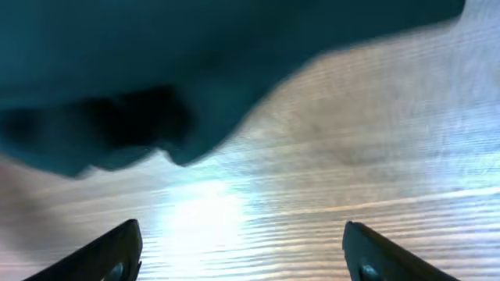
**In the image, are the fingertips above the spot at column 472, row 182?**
no

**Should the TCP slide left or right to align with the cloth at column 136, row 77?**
left

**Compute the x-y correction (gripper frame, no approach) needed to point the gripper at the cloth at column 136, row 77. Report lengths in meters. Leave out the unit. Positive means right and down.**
[-0.073, -0.040]

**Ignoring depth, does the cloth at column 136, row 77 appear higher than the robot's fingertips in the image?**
yes

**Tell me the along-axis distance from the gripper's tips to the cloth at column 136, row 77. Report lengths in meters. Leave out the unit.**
0.094

